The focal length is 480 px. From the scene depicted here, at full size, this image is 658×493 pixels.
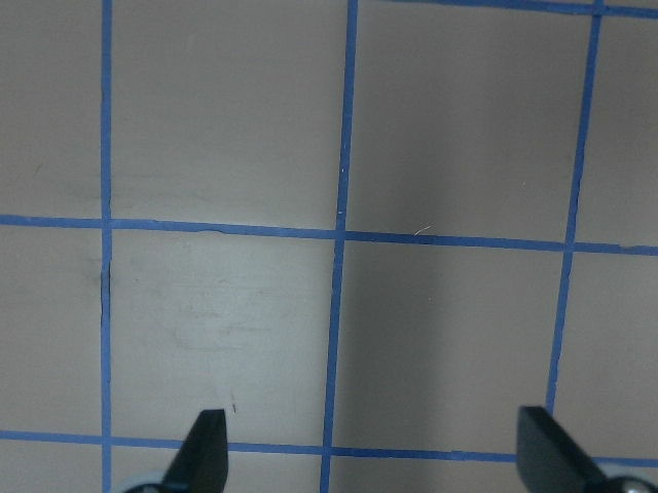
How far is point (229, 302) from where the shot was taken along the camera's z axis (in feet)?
1.65

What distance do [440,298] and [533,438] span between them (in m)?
0.38

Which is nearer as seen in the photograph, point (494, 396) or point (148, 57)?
point (148, 57)

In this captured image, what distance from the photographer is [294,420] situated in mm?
518

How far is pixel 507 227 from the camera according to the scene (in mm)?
496

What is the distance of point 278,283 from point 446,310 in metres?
0.18

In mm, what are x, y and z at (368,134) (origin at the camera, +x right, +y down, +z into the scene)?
(35, -114, 483)

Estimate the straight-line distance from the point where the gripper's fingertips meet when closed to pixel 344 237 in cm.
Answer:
34.2

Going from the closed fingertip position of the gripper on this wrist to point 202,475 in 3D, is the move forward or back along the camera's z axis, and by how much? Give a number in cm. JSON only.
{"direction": "back", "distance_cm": 4.2}

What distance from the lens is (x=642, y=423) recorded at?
0.52 m

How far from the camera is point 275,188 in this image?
489mm

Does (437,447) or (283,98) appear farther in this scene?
(437,447)

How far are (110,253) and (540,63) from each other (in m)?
0.48

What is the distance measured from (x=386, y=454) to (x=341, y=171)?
313 millimetres

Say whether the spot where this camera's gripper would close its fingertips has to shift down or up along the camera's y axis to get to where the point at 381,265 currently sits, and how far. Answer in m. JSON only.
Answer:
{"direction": "up", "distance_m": 0.038}

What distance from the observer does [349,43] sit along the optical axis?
18.60 inches

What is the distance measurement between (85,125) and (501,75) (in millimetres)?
421

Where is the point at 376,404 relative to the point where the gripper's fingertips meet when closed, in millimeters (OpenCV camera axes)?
(35, 114, 356)

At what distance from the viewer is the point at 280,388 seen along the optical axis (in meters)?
0.51

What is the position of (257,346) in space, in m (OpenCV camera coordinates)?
(-0.081, 0.108, 0.508)

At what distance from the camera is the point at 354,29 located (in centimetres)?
47.1

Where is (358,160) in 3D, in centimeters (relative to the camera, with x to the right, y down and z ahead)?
(2.5, -8.7, 48.6)

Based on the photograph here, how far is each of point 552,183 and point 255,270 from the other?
321 millimetres

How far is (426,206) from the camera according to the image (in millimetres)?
493
